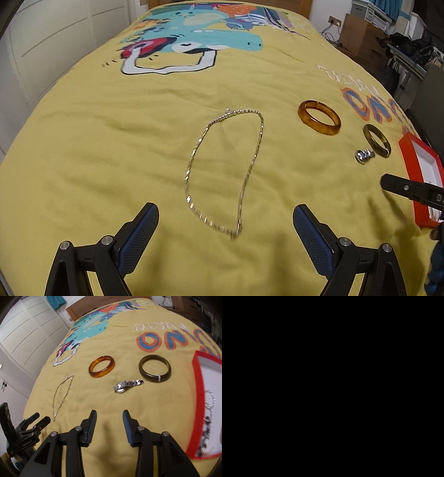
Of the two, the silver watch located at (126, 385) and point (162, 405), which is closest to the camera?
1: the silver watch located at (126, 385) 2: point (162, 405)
2
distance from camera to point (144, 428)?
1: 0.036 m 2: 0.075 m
2
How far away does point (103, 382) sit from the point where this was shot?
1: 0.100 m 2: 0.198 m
2
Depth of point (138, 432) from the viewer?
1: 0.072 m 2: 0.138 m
1
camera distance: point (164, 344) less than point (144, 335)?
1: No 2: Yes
2
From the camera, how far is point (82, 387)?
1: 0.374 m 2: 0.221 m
2
